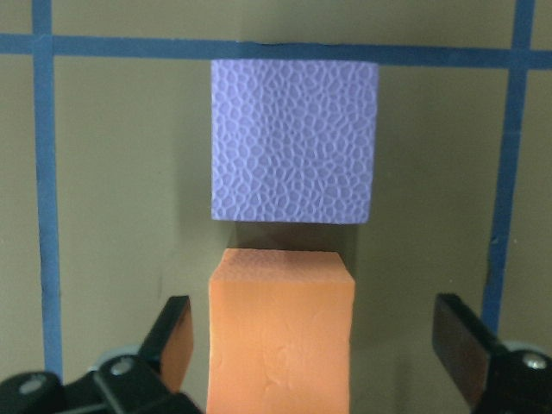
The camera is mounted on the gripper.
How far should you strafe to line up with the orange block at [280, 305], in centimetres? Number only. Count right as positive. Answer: -1.2
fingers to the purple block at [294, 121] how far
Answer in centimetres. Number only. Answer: 7.1
